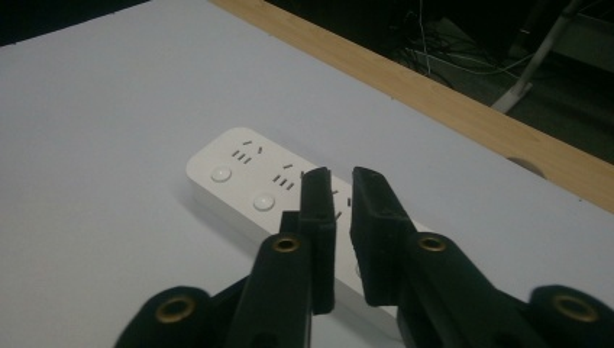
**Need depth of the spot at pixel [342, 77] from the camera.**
378 millimeters

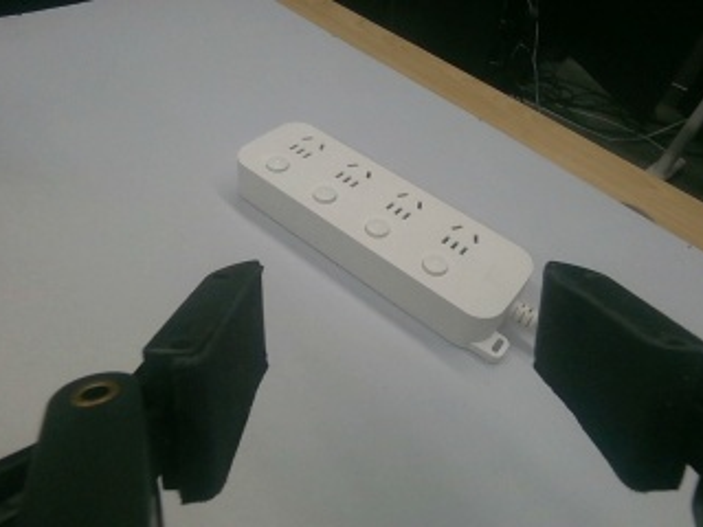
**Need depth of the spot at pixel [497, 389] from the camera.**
262 millimeters

